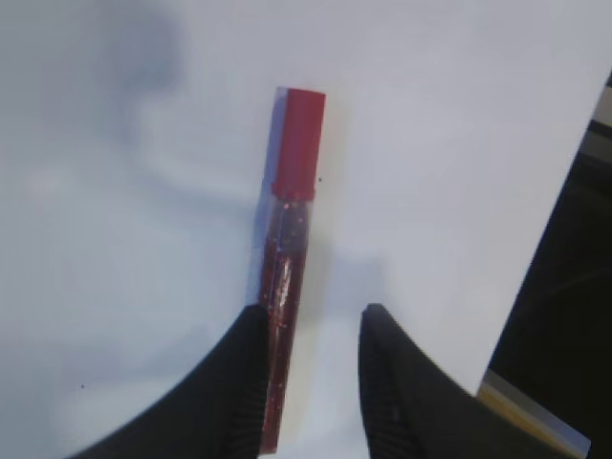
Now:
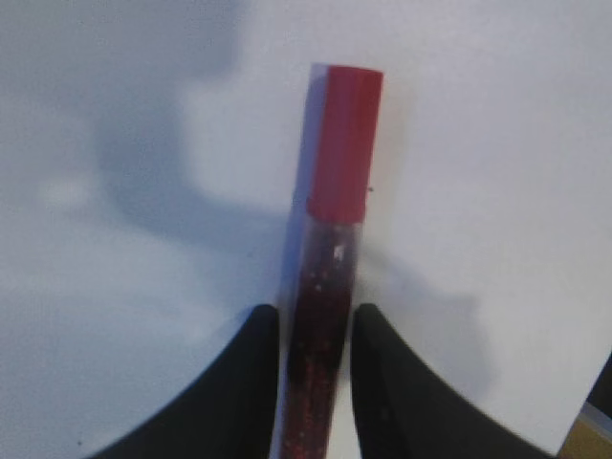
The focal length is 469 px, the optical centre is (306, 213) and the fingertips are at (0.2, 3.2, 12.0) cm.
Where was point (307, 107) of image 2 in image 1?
[273, 117]
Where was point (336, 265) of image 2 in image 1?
[292, 233]
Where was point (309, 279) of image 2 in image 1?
[272, 244]
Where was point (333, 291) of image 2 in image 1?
[290, 254]
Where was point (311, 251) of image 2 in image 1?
[274, 223]
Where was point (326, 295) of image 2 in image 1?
[285, 258]
